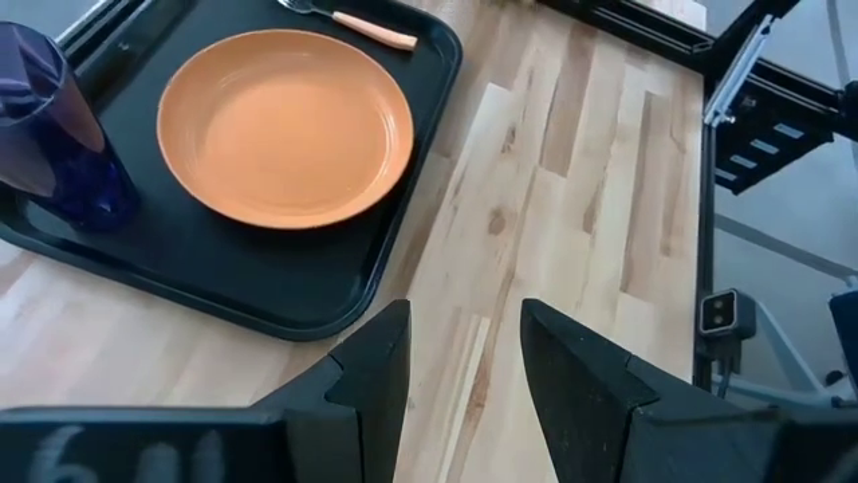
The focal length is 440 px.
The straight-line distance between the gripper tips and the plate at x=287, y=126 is 43 centimetres.
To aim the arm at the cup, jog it 28 centimetres left and 0 centimetres up.
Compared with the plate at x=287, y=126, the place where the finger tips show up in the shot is lower.
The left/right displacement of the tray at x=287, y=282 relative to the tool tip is 15 centimetres left.
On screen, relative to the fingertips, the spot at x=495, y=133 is higher.
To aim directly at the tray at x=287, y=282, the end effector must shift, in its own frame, down.
